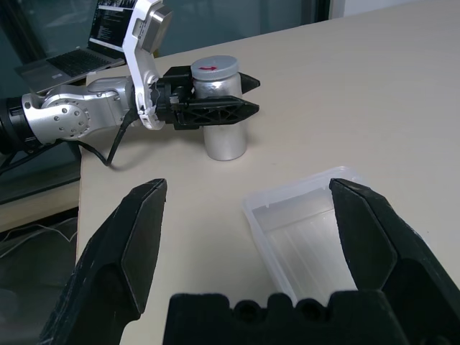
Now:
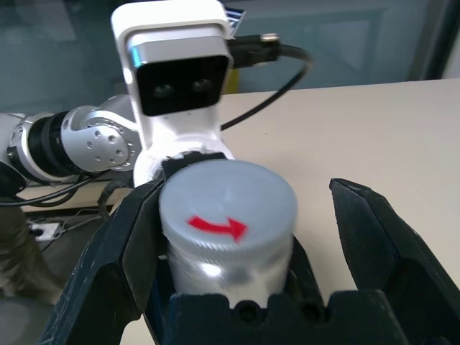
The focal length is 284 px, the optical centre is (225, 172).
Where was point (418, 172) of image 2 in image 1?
[336, 84]
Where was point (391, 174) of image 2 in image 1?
[318, 88]
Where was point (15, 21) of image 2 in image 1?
out of view
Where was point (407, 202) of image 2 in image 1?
[336, 102]
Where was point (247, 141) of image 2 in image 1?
hidden
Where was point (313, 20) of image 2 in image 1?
out of view
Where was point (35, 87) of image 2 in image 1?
out of view
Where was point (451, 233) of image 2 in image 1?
[370, 112]
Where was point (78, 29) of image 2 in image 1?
out of view
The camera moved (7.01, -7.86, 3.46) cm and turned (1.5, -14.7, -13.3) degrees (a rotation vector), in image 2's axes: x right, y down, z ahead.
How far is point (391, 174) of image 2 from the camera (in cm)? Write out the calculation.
In image 1: (318, 88)
Lens distortion: small
Without the rotation = (318, 88) rotated by (-1.5, 14.7, 13.3) degrees = (426, 121)
Disparity in y = 121 − 174 = -53 px
Pixels from centre = 121 − 172 = -51 px
Depth = (focal length × move down − pixels from centre × move ahead) ÷ disparity = (284 × (-7.86) − (-51) × 3.46) ÷ (-53) = (-2232.24 − (-176.46)) ÷ (-53) = -2055.78 ÷ (-53) = 38.8 cm
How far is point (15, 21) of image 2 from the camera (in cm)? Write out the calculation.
In image 1: out of view, so can't triangulate
Depth ≈ 101.0 cm
